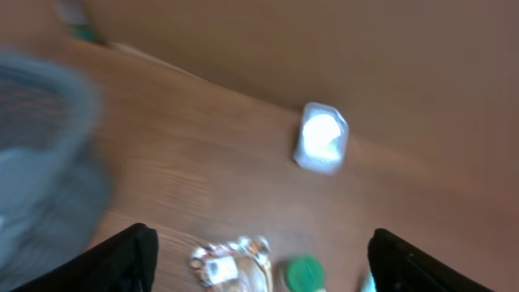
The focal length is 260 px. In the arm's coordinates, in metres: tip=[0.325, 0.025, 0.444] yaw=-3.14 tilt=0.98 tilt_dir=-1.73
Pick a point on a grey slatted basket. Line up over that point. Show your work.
Grey slatted basket: at (54, 183)
Going straight down, the gripper lands at: (202, 280)
Gap right in the picture ≈ -0.164 m
Gap up in the picture ≈ 0.075 m
Picture right, in the arm's axes = (cos(yaw), sin(yaw)) = (cos(-3.14), sin(-3.14)) = (-1.000, -0.002)
Picture up, in the arm's axes = (-sin(yaw), cos(yaw)) = (0.002, -1.000)
Move = gap right × picture right + gap up × picture up = -0.164 × (-1.000, -0.002) + 0.075 × (0.002, -1.000) = (0.164, -0.075) m
New position = tip + move = (0.325, 0.025) + (0.164, -0.075) = (0.489, -0.050) m
Distance to move = √(0.164² + (-0.075)²) = 0.180 m
Lined up before the move (within 0.02 m)? 0.180 ≥ 0.02, so no
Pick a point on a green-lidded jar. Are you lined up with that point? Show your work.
Green-lidded jar: at (303, 272)
Going straight down, the gripper lands at: (202, 280)
Gap right in the picture ≈ 0.164 m
Gap up in the picture ≈ 0.013 m
Picture right, in the arm's axes = (cos(yaw), sin(yaw)) = (cos(-3.14), sin(-3.14)) = (-1.000, -0.002)
Picture up, in the arm's axes = (-sin(yaw), cos(yaw)) = (0.002, -1.000)
Move = gap right × picture right + gap up × picture up = 0.164 × (-1.000, -0.002) + 0.013 × (0.002, -1.000) = (-0.164, -0.013) m
New position = tip + move = (0.325, 0.025) + (-0.164, -0.013) = (0.161, 0.012) m
Distance to move = √((-0.164)² + (-0.013)²) = 0.165 m
Lined up (within 0.02 m)? 0.165 ≥ 0.02, so no
